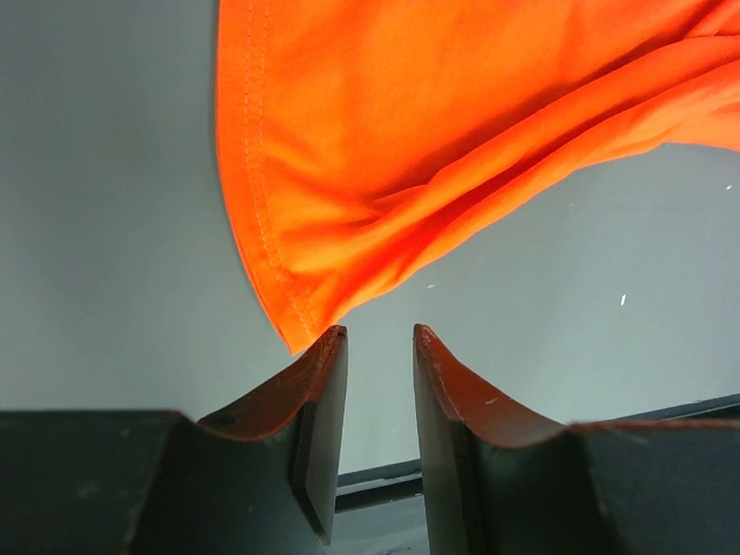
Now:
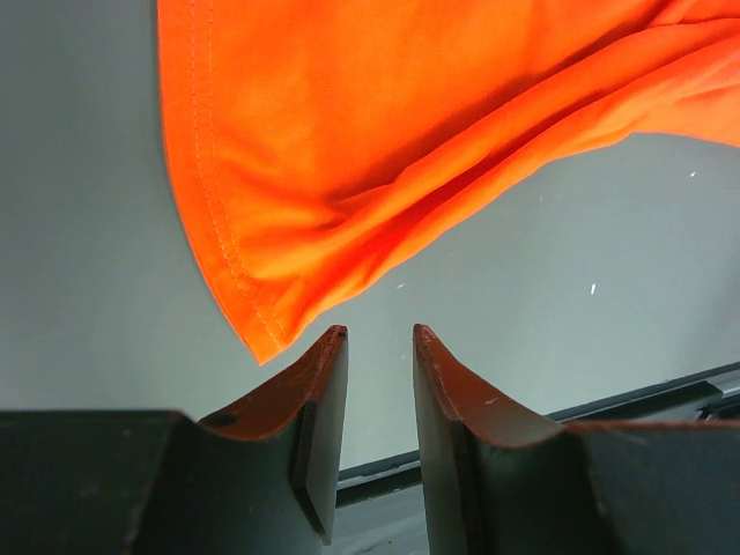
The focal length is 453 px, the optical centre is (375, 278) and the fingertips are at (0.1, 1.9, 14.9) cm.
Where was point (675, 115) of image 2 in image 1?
[711, 125]
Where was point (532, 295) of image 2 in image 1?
[560, 302]
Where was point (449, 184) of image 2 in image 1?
[481, 186]
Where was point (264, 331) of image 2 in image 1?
[298, 322]
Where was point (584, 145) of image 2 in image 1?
[616, 152]
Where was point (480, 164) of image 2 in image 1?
[512, 168]
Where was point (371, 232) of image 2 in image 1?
[405, 231]
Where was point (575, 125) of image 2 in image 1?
[607, 132]
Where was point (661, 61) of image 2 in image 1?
[697, 71]
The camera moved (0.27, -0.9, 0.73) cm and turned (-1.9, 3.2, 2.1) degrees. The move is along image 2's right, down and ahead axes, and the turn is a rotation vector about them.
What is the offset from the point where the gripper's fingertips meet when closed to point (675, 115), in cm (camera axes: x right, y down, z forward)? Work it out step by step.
In image 1: (711, 125)
Lens distortion: small
Without the rotation = (711, 125) rotated by (1.9, -3.2, -2.1) degrees = (671, 103)
Shift in y = 103 − 115 = -12 px
Pixels from centre = 103 − 278 = -175 px
Depth = (focal length × move down − pixels from centre × move ahead) ÷ shift = (453 × (-0.9) − (-175) × 0.73) ÷ (-12) = (-407.7 − (-127.75)) ÷ (-12) = -279.95 ÷ (-12) = 23.3 cm
Right of the camera ≈ 15.7 cm
Down from the camera ≈ -8.5 cm
Offset = (right, down, depth) − fingertips = (15.7, -8.5, 23.3) − (0.1, 1.9, 14.9) = (15.6, -10.4, 8.4) cm
Is that point where the fingertips would close? no
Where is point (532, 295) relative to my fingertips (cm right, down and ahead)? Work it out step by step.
In image 1: (560, 302)
Lens distortion: small
Without the rotation = (560, 302) rotated by (1.9, -3.2, -2.1) degrees = (531, 280)
Shift in y = 280 − 295 = -15 px
Pixels from centre = 280 − 278 = 2 px
Depth = (focal length × move down − pixels from centre × move ahead) ÷ shift = (453 × (-0.9) − 2 × 0.73) ÷ (-15) = (-407.7 − 1.46) ÷ (-15) = -409.16 ÷ (-15) = 27.3 cm
Right of the camera = (x − centre x) × depth ÷ focal length = (532 − 375) × 27.3 ÷ 453 = 9.5 cm
Down from the camera = (y − centre y) × depth ÷ focal length = (295 − 278) × 27.3 ÷ 453 = 1.0 cm
Offset = (right, down, depth) − fingertips = (9.5, 1.0, 27.3) − (0.1, 1.9, 14.9) = (9.4, -0.9, 12.4) cm
Is that point where the fingertips would close? no
